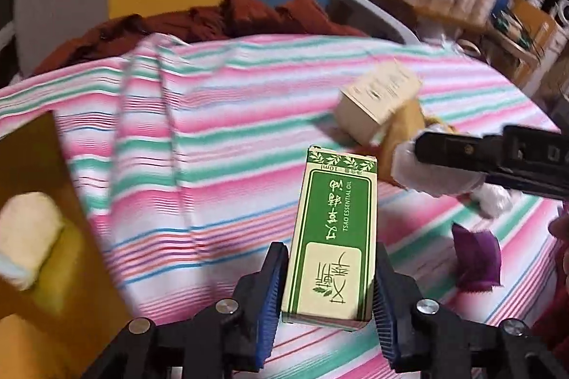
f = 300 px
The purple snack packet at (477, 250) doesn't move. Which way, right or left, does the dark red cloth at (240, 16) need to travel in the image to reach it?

right

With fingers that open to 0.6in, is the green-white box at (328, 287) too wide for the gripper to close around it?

yes

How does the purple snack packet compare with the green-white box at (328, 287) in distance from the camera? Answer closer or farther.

farther

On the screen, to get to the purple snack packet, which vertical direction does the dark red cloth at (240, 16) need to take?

down

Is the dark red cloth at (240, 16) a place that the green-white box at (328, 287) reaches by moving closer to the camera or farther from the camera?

farther

